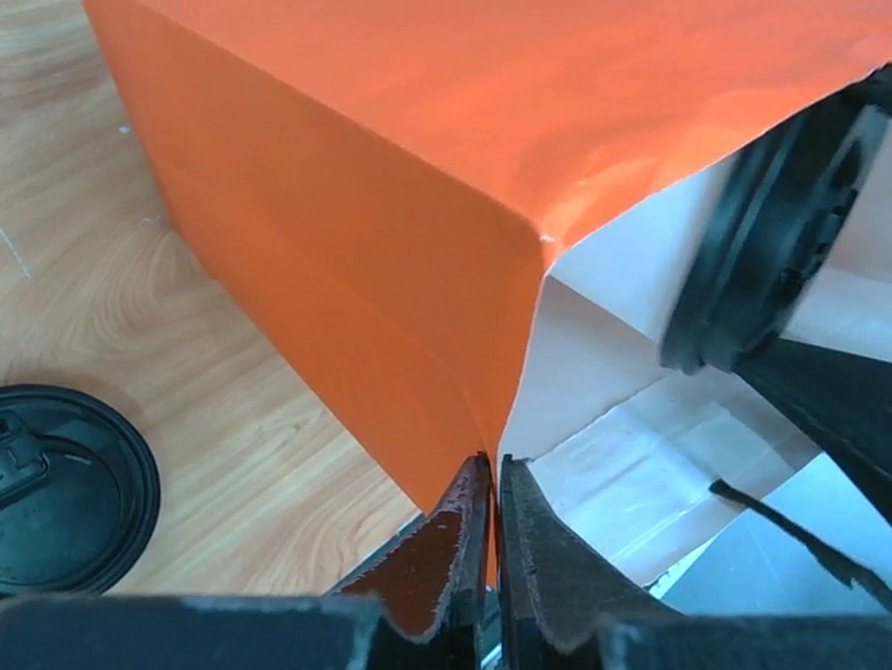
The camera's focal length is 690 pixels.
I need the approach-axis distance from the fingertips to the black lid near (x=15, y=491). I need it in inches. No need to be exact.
Estimated 2 in.
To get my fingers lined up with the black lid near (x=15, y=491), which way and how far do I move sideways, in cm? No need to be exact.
Close to 19 cm left.
